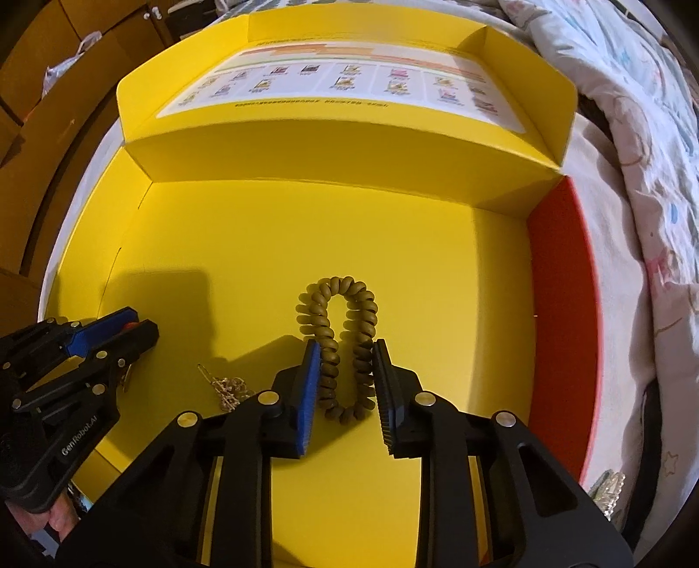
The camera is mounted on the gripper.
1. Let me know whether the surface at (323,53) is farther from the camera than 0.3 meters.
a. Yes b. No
b. No
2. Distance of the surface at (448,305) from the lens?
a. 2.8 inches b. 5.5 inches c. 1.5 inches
b. 5.5 inches
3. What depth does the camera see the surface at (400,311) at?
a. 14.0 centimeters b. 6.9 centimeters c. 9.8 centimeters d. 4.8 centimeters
a. 14.0 centimeters
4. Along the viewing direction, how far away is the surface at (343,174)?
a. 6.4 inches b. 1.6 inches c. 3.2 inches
a. 6.4 inches
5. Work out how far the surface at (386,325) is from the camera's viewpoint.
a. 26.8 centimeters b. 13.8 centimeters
b. 13.8 centimeters
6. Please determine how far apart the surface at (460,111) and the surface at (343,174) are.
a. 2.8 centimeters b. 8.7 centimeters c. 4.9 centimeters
b. 8.7 centimeters
